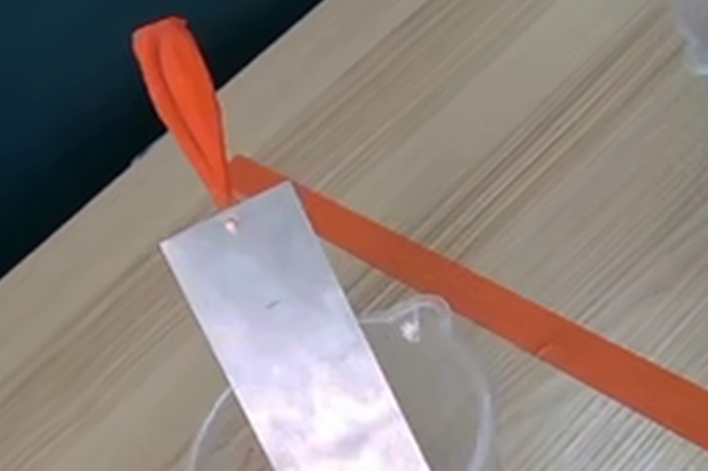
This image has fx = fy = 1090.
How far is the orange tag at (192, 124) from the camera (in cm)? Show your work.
True span ≈ 5.6 cm
Edges: (158, 22), (219, 205)
Span in the image = sqrt((219 - 158)^2 + (205 - 22)^2) = 193 px
Distance = focal length * true span / span in the image = 1090 * 5.6 / 193 = 31.6 cm
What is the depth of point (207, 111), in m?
0.320
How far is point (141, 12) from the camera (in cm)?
67.9
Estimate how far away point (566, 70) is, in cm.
51.3
